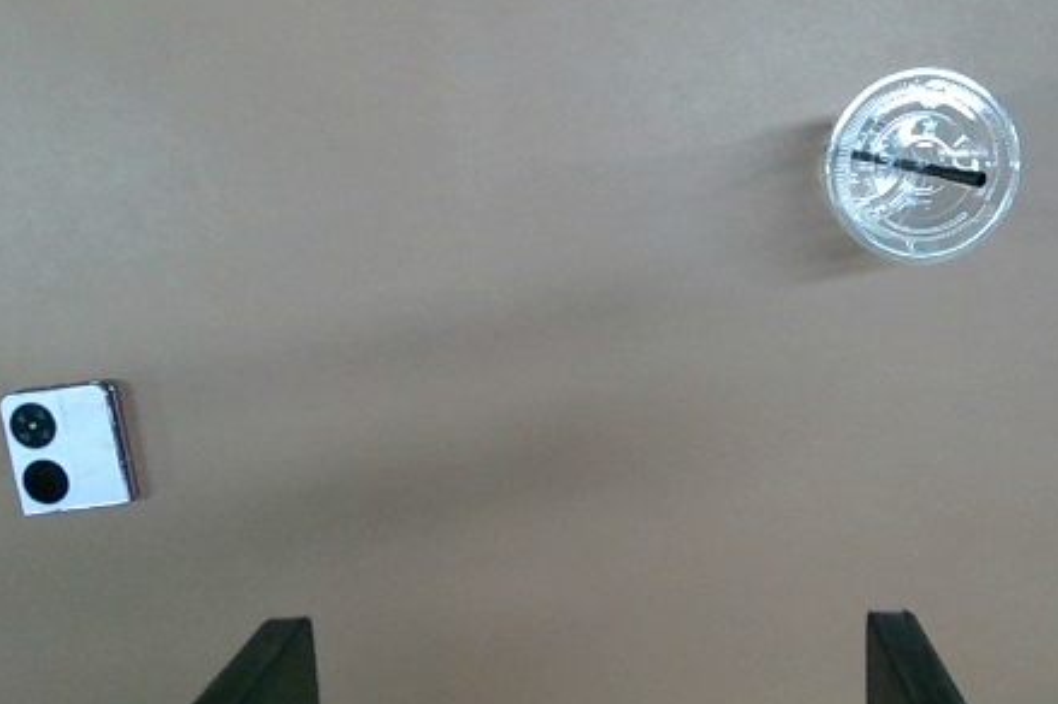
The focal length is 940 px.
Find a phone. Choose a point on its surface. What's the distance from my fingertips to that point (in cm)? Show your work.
Where the fingertips would meet: at (592, 630), depth ≈ 16.4 cm
Phone: at (66, 442), depth ≈ 63.3 cm
Ahead = object depth − fingertip depth = 63.3 − 16.4 = 46.9 cm
Right of the fingertips ≈ -39.2 cm
Down from the fingertips ≈ 4.4 cm
Total distance = √(ahead² + right² + down²) = √(46.9² + (-39.2)² + 4.4²) = 61.3 cm
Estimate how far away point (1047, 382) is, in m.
0.628
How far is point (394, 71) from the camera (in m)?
0.610
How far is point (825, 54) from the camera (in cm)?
60.1
